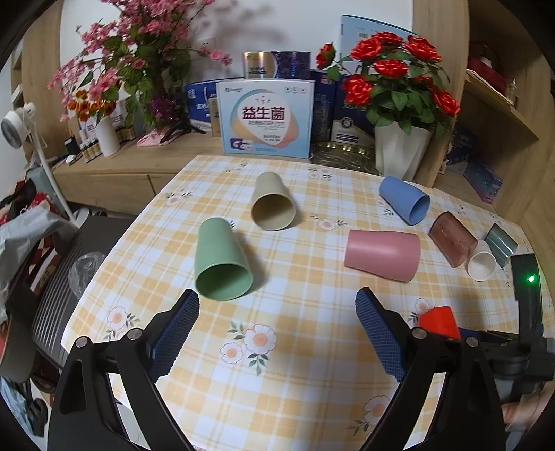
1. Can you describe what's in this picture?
Several colored cups lie on a table with a floral checked cover, with flowers and boxes behind them and black gripper jaws in the foreground.
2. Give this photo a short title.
Colorful cups on a floral tablecloth
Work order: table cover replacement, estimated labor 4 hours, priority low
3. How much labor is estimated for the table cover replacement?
4 hours
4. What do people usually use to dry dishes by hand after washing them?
A dish towel
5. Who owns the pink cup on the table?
The photo doesn't show who owns the pink cup.
6. I want to know how far the green cup near x=222, y=260 is from the camera. In centimeters, please. Digits only.
22.5
